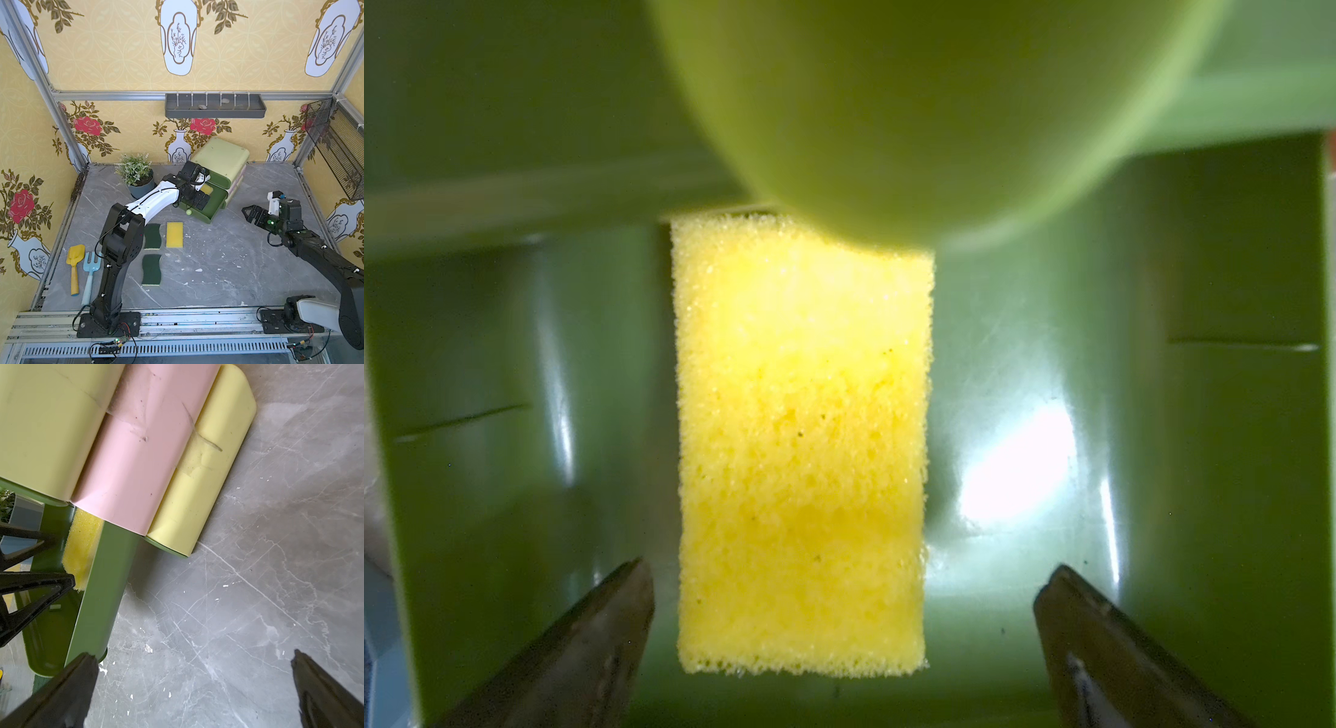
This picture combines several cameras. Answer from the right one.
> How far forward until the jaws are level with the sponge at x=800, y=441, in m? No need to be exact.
0.02m
